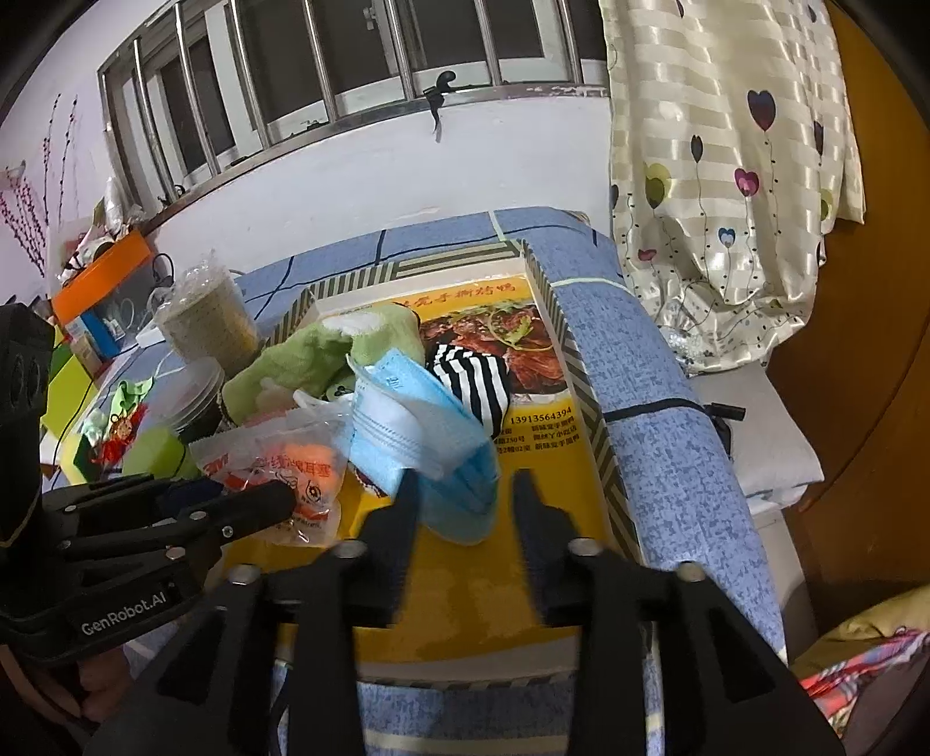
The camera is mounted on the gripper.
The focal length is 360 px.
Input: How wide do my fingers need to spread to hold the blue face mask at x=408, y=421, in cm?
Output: About 4.8 centimeters
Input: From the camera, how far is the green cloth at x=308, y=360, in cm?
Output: About 16.8 centimeters
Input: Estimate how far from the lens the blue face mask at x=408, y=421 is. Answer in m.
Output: About 0.135 meters
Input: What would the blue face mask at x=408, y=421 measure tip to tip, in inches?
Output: About 3.1 inches
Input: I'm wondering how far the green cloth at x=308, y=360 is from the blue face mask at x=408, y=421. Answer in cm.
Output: About 7.1 centimeters
